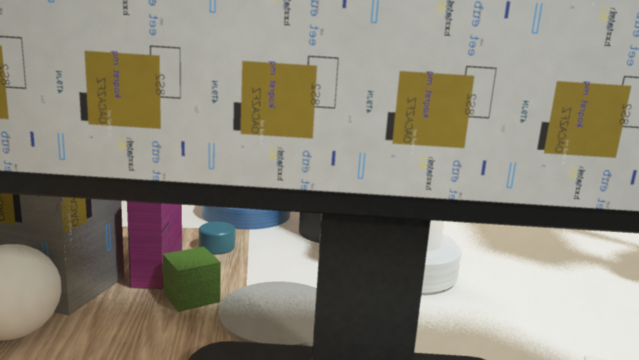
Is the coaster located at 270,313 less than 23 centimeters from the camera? No.
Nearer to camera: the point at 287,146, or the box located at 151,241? The point at 287,146.
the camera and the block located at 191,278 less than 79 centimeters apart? Yes.
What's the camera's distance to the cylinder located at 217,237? About 53.2 centimeters.
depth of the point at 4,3 About 23.1 centimeters.
